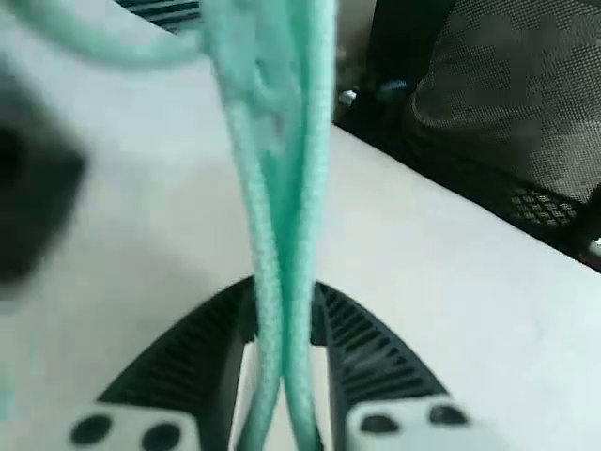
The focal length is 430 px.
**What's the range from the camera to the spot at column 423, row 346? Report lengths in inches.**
The spot at column 423, row 346 sits about 13 inches away.

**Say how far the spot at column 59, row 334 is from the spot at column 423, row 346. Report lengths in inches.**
Approximately 10 inches.

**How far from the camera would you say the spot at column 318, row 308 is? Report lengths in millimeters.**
Approximately 117 millimeters.

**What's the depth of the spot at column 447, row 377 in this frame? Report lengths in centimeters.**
It's 31 centimeters away.

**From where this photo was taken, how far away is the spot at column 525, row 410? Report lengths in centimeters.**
Looks like 30 centimeters.

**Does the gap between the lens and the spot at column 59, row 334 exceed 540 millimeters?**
no

